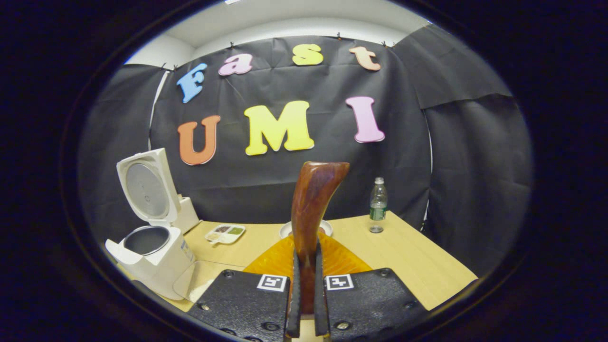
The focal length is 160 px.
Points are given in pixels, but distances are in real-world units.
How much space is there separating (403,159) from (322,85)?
2.186 feet

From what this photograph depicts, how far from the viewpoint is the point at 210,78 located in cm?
65.8

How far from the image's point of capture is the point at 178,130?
2.216 ft

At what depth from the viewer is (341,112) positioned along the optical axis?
0.73 metres

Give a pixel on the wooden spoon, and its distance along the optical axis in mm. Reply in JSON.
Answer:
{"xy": [311, 209], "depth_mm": 85}

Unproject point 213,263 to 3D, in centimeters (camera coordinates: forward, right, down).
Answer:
(34.6, -29.6, 32.9)

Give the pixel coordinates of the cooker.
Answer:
(152, 251)

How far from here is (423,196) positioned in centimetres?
77.3

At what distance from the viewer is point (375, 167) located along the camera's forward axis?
76.3 centimetres

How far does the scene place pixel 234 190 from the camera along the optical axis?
0.73 m

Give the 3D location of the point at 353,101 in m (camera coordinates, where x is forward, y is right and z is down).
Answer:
(0.717, 0.265, -0.447)

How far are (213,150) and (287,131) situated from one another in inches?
16.56

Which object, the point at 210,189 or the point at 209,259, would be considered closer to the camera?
the point at 209,259

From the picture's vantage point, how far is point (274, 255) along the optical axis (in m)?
0.10

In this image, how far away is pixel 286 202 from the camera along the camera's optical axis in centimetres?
75.8

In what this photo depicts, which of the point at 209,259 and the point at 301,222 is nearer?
the point at 301,222

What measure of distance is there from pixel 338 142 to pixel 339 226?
454mm

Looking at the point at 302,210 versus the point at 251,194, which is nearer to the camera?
the point at 302,210

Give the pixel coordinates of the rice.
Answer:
(198, 290)

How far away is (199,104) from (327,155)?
2.846 ft
